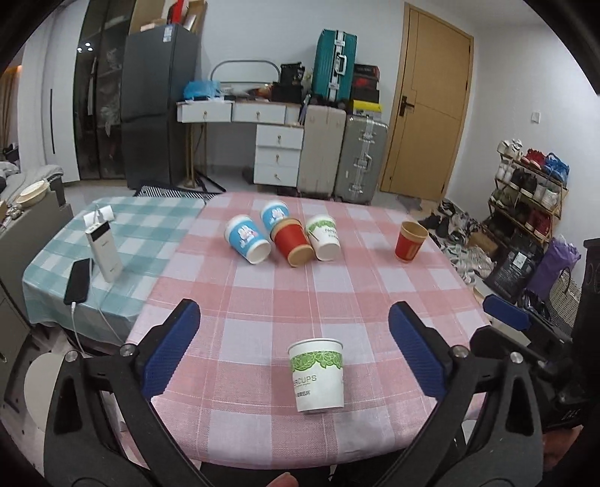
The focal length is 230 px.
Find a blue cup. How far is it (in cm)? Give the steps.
Position in the image: (242, 234)
Edges: (231, 219), (263, 260)
Size in pixels = sqrt((263 - 231)^2 + (260 - 219)^2) = 52 px
Actual size ≈ 11.2 cm
Depth = focal length * actual size / size in pixels = 230 * 11.2 / 52 = 49.5 cm
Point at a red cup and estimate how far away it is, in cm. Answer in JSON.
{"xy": [411, 237], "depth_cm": 51.2}
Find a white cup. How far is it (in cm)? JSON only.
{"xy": [315, 359], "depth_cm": 24.8}
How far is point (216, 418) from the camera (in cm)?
20.8
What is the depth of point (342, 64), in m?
1.52
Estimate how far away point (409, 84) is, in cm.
204.6
